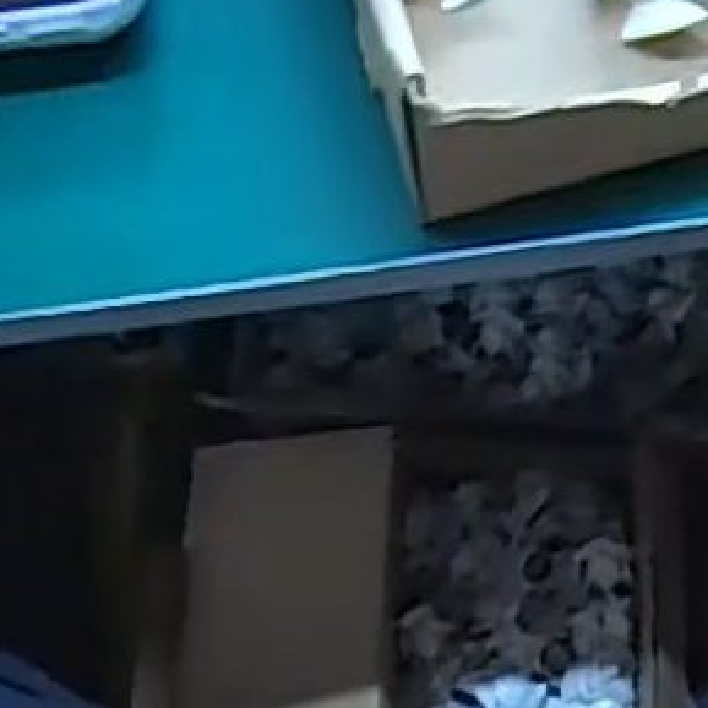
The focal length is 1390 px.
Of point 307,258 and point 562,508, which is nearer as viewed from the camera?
point 307,258

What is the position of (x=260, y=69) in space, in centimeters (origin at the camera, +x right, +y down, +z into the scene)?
(-2.6, -8.0, 40.9)

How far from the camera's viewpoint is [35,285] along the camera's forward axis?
39.4 centimetres

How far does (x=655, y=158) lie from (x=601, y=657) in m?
0.61

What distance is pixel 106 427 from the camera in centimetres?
109.6

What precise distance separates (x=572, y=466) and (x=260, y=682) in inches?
10.52

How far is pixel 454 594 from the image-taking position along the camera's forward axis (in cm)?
96.4

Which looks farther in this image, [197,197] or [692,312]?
[692,312]

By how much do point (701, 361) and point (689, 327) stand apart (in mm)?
27

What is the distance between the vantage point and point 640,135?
0.39 metres

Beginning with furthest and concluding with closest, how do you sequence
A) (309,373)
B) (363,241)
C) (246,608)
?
1. (309,373)
2. (246,608)
3. (363,241)

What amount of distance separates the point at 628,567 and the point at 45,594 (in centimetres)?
41.8

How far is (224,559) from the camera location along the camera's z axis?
901 millimetres

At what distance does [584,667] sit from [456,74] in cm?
59.5

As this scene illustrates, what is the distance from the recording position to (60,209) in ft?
1.31

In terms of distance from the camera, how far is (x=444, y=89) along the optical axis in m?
0.39

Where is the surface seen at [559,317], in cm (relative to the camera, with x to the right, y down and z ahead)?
(14.2, -2.5, 95.7)

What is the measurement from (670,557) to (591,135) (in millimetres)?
659

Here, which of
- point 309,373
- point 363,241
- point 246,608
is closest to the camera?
point 363,241

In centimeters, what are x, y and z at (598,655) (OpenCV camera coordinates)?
(16.8, 20.7, 93.2)

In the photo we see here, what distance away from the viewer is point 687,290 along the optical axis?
3.154 ft

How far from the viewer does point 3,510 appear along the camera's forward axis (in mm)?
1012

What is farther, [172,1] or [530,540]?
[530,540]
